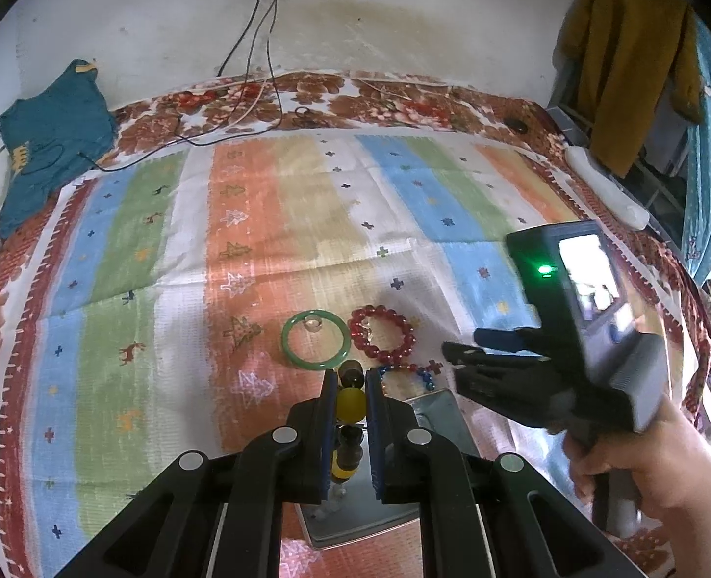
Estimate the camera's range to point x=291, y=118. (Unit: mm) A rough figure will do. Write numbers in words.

six hundred sixty-three millimetres

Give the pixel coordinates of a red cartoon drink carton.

not visible

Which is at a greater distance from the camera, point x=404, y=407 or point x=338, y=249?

point x=338, y=249

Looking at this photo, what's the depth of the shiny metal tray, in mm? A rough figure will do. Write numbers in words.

two hundred twenty-three millimetres

